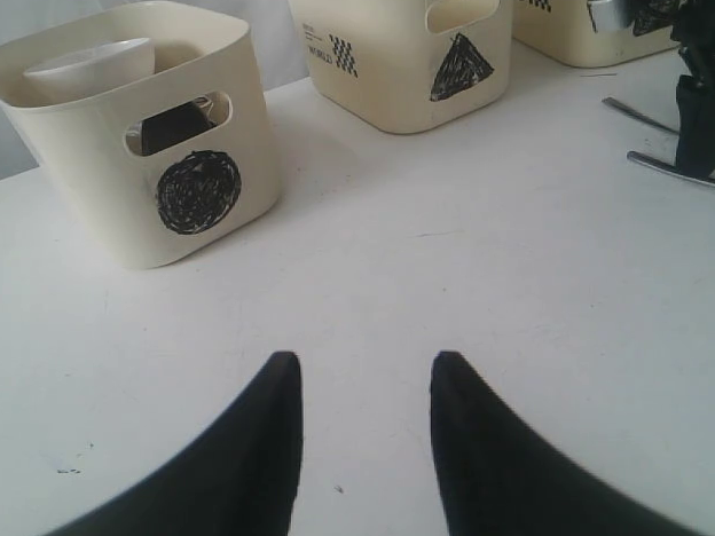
<question>How far apart, point to point, are the surface at (410, 187) and the surface at (219, 459)?</question>
<answer>approx. 409 millimetres</answer>
<question>How far apart, point to point, are the surface at (321, 219) and the surface at (147, 471)?</question>
<answer>approx. 388 millimetres</answer>
<question>How far apart, point to point, are the surface at (109, 38) and the surface at (355, 37)?</question>
<answer>approx. 244 millimetres</answer>
<question>Check if the surface at (282, 454) is closer to camera than the surface at (321, 219).</question>
<answer>yes</answer>
<question>Find the depth of the surface at (147, 471).</question>
<answer>approx. 75 millimetres</answer>
